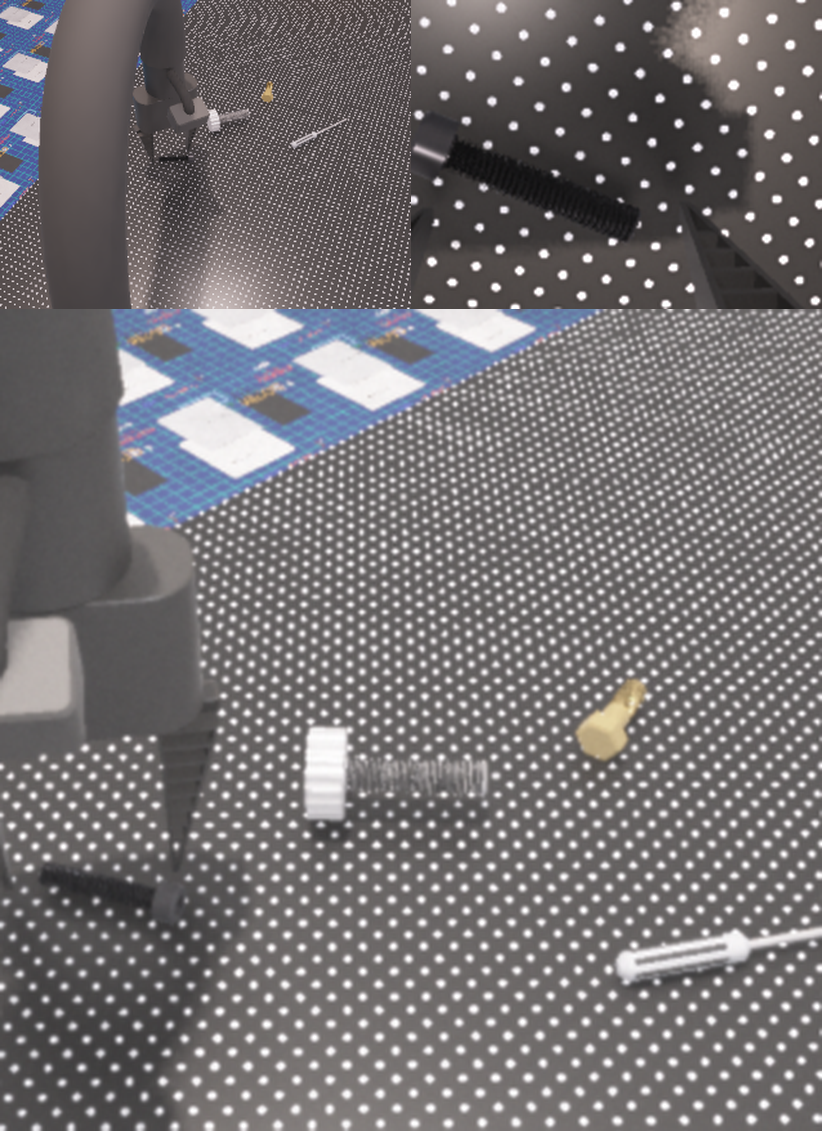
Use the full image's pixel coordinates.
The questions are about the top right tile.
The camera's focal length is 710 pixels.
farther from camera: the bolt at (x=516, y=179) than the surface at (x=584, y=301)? No
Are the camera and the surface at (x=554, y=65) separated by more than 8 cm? Yes
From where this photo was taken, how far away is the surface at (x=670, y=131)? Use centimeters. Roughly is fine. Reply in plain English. The surface at (x=670, y=131) lies at roughly 18 cm from the camera.
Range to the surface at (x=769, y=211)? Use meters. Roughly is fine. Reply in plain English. The depth of the surface at (x=769, y=211) is 0.19 m.
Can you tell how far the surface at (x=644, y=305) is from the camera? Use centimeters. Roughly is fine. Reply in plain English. From the lens, the surface at (x=644, y=305) is about 20 cm away.
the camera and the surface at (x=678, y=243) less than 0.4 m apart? Yes
